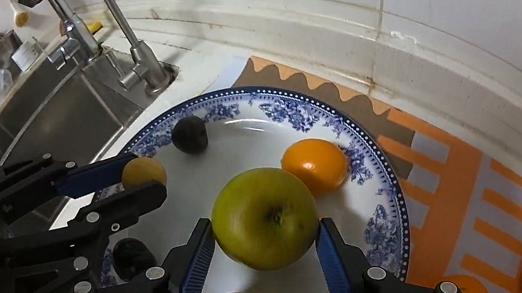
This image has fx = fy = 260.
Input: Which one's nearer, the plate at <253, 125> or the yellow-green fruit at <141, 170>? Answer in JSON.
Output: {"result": "yellow-green fruit"}
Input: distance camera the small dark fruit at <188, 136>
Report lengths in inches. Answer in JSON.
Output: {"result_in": 6.8}
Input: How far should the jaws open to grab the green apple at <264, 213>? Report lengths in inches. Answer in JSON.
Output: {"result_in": 1.7}
